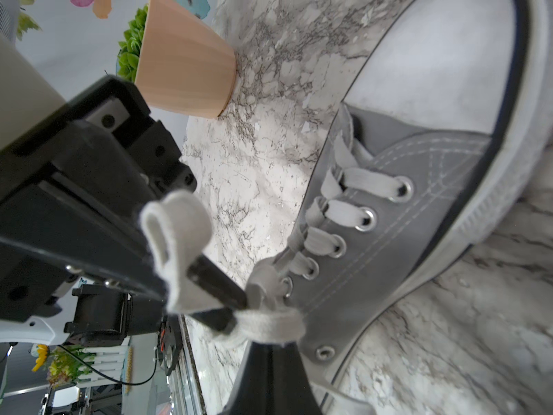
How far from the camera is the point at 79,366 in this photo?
0.673m

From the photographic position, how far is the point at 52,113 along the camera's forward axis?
0.286 feet

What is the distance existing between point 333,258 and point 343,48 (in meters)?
0.159

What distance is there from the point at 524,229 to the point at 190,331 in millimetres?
386

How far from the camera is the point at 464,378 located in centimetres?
10.1

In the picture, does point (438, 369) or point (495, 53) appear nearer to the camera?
point (495, 53)

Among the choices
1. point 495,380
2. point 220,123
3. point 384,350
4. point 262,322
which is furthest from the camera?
point 220,123

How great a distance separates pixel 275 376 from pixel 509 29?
0.121 meters

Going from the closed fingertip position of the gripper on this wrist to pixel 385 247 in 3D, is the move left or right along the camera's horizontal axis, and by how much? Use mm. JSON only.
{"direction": "right", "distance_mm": 46}

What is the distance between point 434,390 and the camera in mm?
108

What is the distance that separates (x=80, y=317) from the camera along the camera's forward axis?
1.063ft

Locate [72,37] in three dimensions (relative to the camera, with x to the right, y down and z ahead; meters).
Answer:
(-0.421, -0.327, 0.457)

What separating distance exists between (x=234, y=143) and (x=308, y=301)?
0.256 meters

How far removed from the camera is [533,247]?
0.091 meters

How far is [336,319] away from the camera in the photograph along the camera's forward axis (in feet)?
0.336

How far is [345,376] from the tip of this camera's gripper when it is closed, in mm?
79

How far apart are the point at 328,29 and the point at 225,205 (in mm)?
212

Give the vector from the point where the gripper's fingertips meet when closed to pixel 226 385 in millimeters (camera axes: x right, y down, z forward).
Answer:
(-51, 129, 155)

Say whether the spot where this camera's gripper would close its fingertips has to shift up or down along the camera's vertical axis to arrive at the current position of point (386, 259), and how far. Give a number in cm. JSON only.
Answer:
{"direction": "up", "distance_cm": 3.1}

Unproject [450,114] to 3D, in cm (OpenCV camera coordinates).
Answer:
(5.8, -2.9, 8.0)

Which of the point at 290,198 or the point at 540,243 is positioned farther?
the point at 290,198

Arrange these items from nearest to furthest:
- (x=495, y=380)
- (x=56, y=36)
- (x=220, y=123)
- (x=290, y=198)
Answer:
(x=495, y=380) < (x=290, y=198) < (x=220, y=123) < (x=56, y=36)

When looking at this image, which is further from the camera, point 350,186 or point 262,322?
point 350,186

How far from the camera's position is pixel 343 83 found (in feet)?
0.579

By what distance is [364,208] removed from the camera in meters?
0.096

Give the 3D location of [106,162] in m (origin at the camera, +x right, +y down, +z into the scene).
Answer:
(-0.057, -0.014, 0.075)

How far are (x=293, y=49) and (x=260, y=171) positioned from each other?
0.390ft
